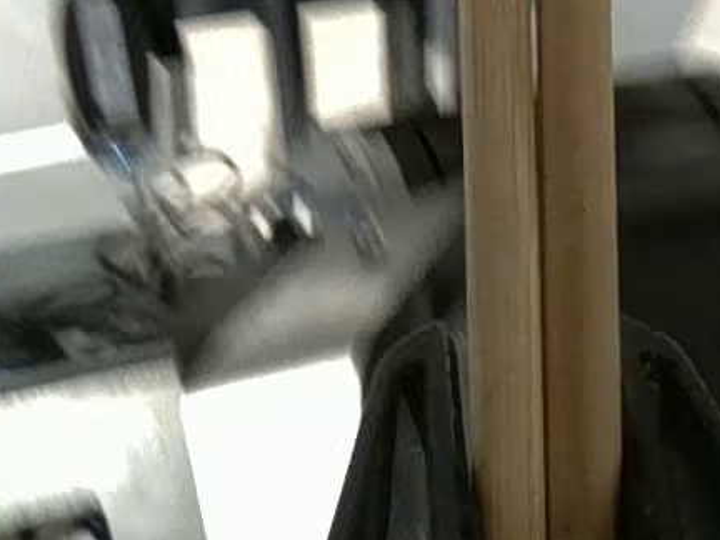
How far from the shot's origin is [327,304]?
30.2 cm

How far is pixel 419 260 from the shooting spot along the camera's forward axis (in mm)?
314

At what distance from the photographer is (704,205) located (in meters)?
0.326

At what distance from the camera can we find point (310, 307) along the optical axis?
11.86 inches

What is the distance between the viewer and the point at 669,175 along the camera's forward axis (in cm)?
34.2
